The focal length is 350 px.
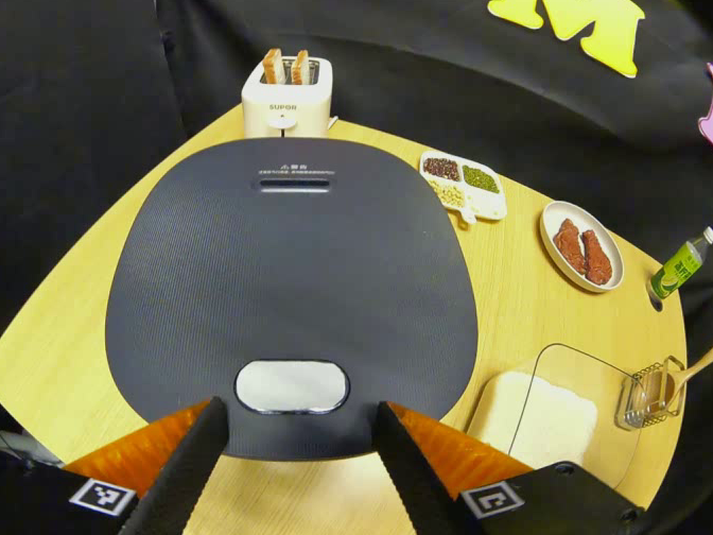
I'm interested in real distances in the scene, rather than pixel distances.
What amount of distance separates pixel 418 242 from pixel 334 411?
110mm

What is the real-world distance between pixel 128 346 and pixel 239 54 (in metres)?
0.749

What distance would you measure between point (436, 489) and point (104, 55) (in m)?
0.877

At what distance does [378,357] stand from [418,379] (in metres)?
0.022

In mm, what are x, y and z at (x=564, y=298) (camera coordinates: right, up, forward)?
(307, -48, 428)

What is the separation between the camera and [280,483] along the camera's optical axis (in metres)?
0.234

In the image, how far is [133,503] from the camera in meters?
0.052

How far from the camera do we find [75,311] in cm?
28.6

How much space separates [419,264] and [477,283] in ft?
0.892

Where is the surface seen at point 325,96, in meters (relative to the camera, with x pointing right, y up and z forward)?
(-0.031, 0.238, 0.366)

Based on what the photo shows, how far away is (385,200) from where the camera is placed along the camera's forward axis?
202mm

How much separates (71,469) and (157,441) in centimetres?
3.6

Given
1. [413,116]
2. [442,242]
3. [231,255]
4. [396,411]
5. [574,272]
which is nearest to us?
[396,411]

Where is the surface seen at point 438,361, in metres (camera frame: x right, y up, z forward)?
(0.040, -0.049, 0.151)

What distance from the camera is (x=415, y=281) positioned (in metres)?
0.173

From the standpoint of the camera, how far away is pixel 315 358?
144mm

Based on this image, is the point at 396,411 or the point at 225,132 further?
the point at 225,132

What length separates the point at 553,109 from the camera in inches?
21.33

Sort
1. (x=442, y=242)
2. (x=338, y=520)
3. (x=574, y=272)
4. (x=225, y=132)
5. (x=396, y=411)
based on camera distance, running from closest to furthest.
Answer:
(x=396, y=411), (x=442, y=242), (x=338, y=520), (x=574, y=272), (x=225, y=132)

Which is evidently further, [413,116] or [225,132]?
[413,116]

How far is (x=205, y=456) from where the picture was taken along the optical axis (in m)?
0.101

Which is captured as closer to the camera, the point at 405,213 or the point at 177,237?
the point at 177,237

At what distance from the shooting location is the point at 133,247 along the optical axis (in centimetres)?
15.6
